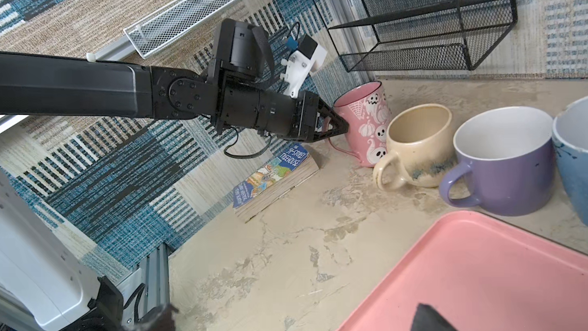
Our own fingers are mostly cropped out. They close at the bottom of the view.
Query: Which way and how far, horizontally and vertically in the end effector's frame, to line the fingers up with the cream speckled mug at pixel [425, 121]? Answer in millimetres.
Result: 200mm right, then 37mm down
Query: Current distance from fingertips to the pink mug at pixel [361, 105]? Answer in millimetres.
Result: 377mm
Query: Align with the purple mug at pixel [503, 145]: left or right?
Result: right
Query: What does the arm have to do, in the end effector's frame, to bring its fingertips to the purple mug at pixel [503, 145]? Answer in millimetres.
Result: 260mm right, then 40mm down, then 242mm forward
